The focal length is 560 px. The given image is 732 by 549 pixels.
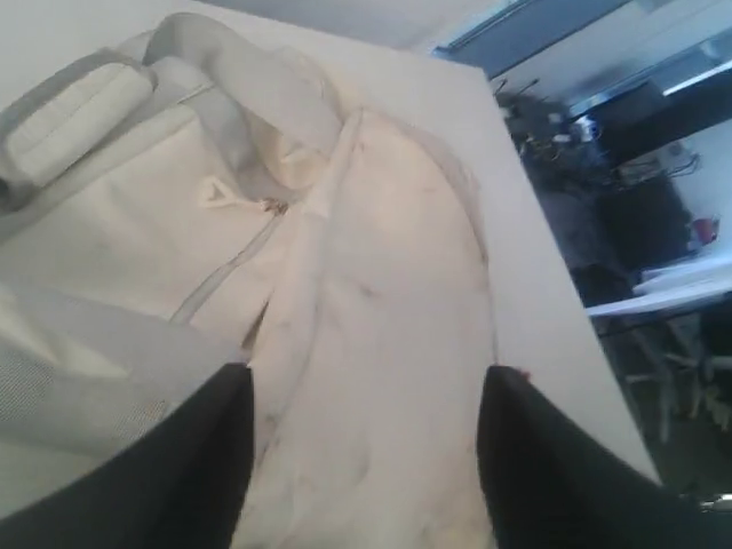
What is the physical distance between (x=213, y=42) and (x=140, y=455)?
39.2 cm

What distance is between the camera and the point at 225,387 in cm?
10.1

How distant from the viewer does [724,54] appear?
3.33 meters

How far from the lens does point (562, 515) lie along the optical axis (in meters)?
0.08

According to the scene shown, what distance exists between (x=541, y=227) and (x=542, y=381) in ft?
0.82

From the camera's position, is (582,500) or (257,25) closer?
(582,500)

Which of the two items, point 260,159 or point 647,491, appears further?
point 260,159

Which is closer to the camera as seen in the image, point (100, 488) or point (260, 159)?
point (100, 488)

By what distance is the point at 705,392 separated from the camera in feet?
10.47

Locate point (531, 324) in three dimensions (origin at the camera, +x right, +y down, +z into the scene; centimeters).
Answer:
(19.9, 8.9, 67.1)

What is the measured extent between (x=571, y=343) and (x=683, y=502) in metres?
0.70

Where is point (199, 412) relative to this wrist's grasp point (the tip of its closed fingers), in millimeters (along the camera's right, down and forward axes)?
(-28, -5, -28)

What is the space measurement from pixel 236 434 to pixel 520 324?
59.1 cm

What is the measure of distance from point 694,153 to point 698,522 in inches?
175.30

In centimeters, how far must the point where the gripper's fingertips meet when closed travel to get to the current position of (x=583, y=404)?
65.6

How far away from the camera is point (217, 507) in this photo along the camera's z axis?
0.09 meters

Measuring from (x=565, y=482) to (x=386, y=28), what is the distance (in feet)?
2.21

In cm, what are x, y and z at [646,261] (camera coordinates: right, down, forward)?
(178.7, 7.5, 359.0)

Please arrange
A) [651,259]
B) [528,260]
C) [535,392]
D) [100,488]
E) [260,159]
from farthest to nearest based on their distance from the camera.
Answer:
1. [651,259]
2. [528,260]
3. [260,159]
4. [535,392]
5. [100,488]

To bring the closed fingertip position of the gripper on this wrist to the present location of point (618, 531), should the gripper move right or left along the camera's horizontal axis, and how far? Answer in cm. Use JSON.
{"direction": "right", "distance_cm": 2.7}

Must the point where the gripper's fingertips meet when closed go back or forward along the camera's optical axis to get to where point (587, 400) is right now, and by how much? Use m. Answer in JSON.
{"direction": "forward", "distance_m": 0.590}

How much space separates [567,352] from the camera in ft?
2.35

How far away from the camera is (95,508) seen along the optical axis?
0.07m

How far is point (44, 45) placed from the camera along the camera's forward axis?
36.4 centimetres

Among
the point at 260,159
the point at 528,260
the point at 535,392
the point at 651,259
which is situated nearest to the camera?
the point at 535,392

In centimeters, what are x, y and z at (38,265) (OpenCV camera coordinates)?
(-15.4, 0.8, 26.8)

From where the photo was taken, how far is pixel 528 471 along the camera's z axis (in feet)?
0.30
